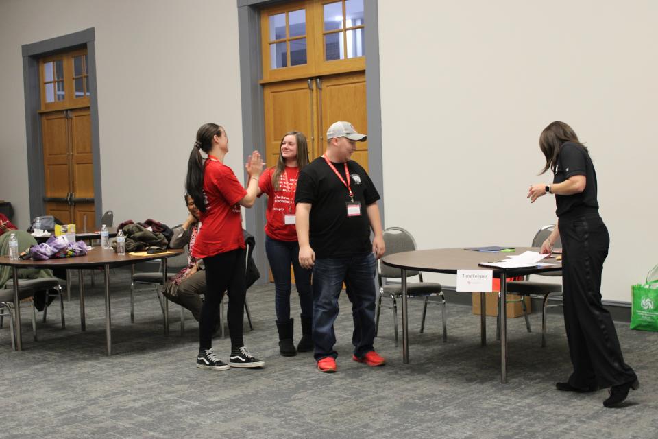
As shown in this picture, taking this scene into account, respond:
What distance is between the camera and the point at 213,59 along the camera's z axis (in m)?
8.73

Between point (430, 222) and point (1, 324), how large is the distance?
146 inches

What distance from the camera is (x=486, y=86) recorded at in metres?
6.52

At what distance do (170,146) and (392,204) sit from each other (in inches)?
133

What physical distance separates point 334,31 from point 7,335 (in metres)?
4.07

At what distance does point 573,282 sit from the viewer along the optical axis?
3844 mm

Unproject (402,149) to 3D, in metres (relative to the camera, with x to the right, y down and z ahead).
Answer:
(0.66, -0.63, 7.14)

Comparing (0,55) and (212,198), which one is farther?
(0,55)

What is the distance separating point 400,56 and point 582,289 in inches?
148

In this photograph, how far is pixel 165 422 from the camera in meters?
3.75

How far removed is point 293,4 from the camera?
8.07 m

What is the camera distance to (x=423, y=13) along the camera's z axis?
6.88 metres

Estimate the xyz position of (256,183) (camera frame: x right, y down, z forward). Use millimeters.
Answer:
(-430, -212, 4668)

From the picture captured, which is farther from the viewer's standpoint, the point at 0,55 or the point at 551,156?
the point at 0,55

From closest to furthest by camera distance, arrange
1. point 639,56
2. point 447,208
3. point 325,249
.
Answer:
point 325,249, point 639,56, point 447,208

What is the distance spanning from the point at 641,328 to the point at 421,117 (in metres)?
2.59

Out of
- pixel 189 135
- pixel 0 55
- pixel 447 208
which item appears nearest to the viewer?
pixel 447 208

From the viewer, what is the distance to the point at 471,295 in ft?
22.2

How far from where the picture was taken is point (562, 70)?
6.08 metres

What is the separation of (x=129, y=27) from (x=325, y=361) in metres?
6.52

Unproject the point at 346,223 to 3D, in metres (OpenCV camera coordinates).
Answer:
(0.10, 0.03, 4.55)

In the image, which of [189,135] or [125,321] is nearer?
[125,321]

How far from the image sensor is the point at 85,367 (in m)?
4.99
